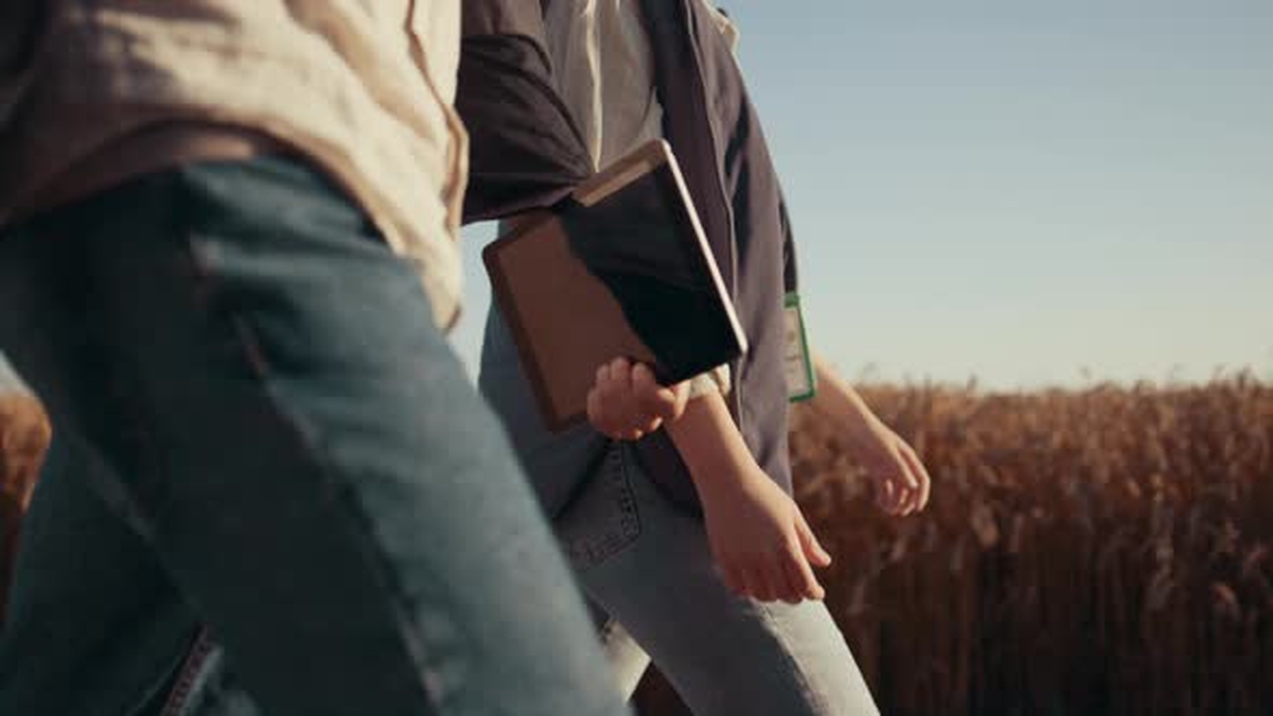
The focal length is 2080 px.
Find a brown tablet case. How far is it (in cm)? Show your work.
Position in the image: (613, 285)
Endpoints: (527, 376), (691, 201)
Span in pixels = sqrt((691 - 527)**2 + (376 - 201)**2) = 240 px
Real span ~ 23.5 cm
Depth = focal length * real span / span in pixels = 2080 * 23.5 / 240 = 203.7 cm
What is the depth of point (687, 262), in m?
1.99
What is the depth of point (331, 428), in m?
1.42
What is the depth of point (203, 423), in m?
1.42
